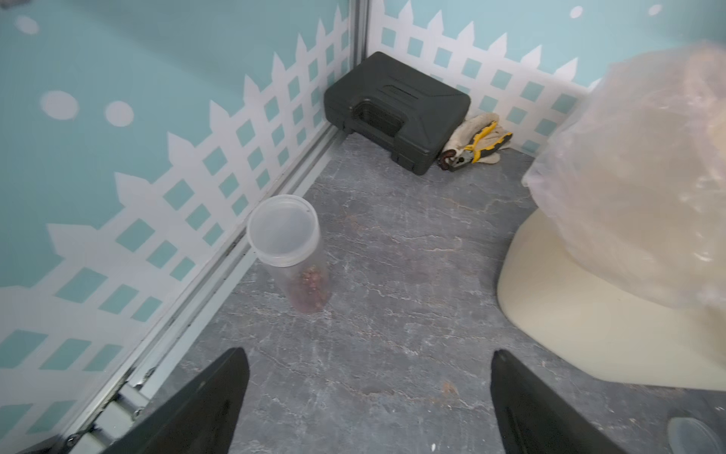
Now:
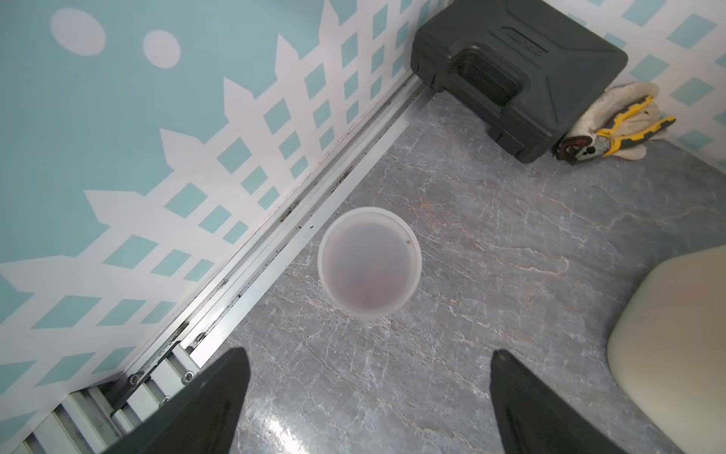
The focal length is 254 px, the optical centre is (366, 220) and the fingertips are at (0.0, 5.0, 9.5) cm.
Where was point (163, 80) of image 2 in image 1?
[119, 135]
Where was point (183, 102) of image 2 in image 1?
[134, 151]
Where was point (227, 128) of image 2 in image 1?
[171, 170]
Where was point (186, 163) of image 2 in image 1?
[136, 200]
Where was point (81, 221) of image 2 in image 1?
[40, 253]
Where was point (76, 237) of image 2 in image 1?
[34, 270]
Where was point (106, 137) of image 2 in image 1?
[70, 179]
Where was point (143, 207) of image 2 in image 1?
[96, 240]
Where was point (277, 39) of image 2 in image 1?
[209, 102]
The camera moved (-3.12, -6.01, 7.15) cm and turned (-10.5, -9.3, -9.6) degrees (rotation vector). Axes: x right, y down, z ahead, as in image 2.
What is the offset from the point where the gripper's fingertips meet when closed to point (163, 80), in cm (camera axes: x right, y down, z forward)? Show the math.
In image 1: (119, 135)
Lens distortion: small
Corrected for the turn = (119, 135) rotated by (10.5, 9.3, 9.6) degrees = (191, 58)
Disparity in x = 191 - 163 = 28 px
Pixels from centre = 191 - 366 = -175 px
Depth = (focal length · move right - pixels from centre · move ahead) / disparity = (254 · (-3.12) - (-175) · 7.15) / 28 = (-792.48 - (-1251.25)) / 28 = 458.77 / 28 = 16.4 cm
Right of the camera ≈ -13.2 cm
Down from the camera ≈ -8.5 cm
From the fingertips = (right, down, depth) - fingertips = (-13.2, -8.5, 16.4) - (0.0, 5.0, 9.5) = (-13.2, -13.5, 6.9) cm
Between the fingers? no
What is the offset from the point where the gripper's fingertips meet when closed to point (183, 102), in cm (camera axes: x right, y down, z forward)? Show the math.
In image 1: (134, 151)
Lens distortion: small
Corrected for the turn = (134, 151) rotated by (10.5, 9.3, 9.6) degrees = (203, 76)
Disparity in y = 76 - 102 = -26 px
Pixels from centre = 76 - 220 = -144 px
Depth = (focal length · move down - pixels from centre · move ahead) / disparity = (254 · (-6.01) - (-144) · 7.15) / (-26) = (-1526.54 - (-1029.6)) / (-26) = -496.94 / (-26) = 19.1 cm
Right of the camera ≈ -13.8 cm
Down from the camera ≈ -8.4 cm
From the fingertips = (right, down, depth) - fingertips = (-13.8, -8.4, 19.1) - (0.0, 5.0, 9.5) = (-13.8, -13.4, 9.6) cm
Between the fingers? no
